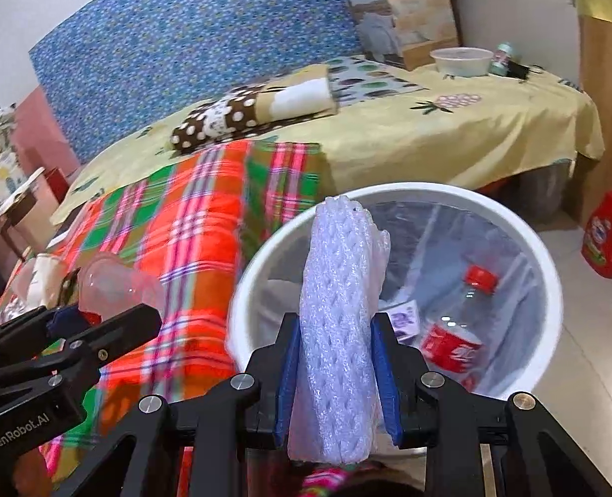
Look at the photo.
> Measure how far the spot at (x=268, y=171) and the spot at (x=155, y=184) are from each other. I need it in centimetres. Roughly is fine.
That's roughly 20 centimetres.
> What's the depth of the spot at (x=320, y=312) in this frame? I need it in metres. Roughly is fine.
0.11 metres, roughly.
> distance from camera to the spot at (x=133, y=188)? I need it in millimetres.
Close to 480 millimetres.
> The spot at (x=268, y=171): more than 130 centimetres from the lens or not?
no
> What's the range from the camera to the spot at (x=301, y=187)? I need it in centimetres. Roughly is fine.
Roughly 53 centimetres from the viewpoint.
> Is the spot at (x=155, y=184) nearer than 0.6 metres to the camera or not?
yes
